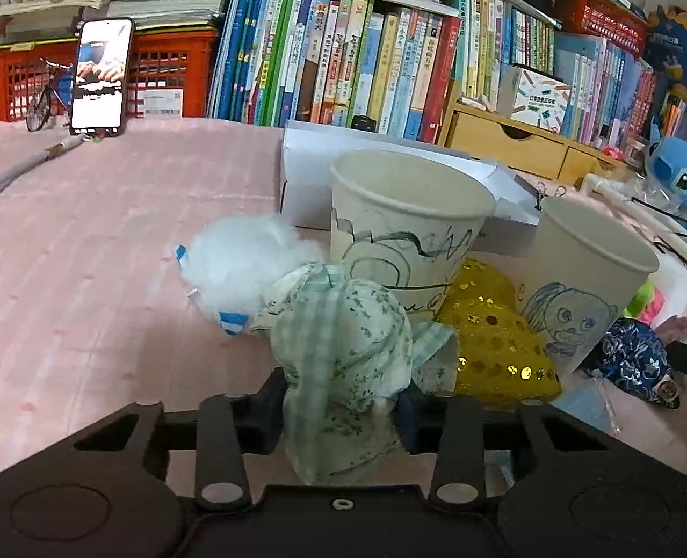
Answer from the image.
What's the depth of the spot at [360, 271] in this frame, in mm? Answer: 171 millimetres
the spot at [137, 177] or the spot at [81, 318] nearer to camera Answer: the spot at [81, 318]
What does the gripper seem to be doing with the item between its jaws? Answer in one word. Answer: Grasping
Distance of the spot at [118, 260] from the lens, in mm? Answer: 224 millimetres
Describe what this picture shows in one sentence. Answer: A black gripper holds a pale green patterned fabric item over a pink-covered table with two paper cups with drawings on them, a white box, a shiny gold item and some white fluff, with rows of books and a lit phone behind.
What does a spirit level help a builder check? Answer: It shows whether a surface is perfectly horizontal or vertical.
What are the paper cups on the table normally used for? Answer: They are normally used for holding drinks.
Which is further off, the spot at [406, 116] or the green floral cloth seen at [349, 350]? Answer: the spot at [406, 116]
